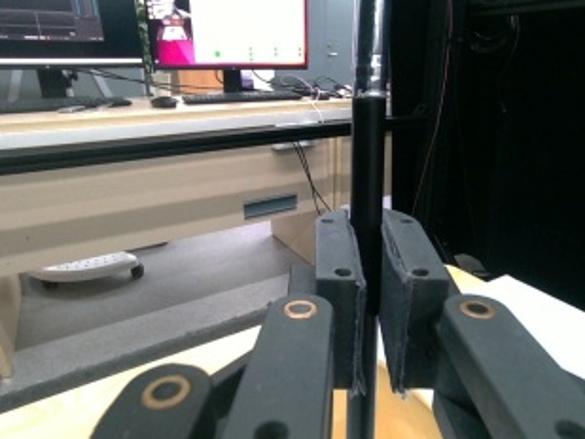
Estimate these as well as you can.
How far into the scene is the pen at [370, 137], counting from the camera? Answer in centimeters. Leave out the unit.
9.3
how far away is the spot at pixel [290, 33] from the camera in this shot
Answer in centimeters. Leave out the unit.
167.4
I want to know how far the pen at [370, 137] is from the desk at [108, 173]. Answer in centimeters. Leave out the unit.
130.0
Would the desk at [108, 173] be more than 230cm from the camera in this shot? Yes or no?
no
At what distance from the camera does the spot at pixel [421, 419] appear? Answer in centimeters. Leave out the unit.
20.1
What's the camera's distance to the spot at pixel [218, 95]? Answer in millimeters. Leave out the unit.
1607
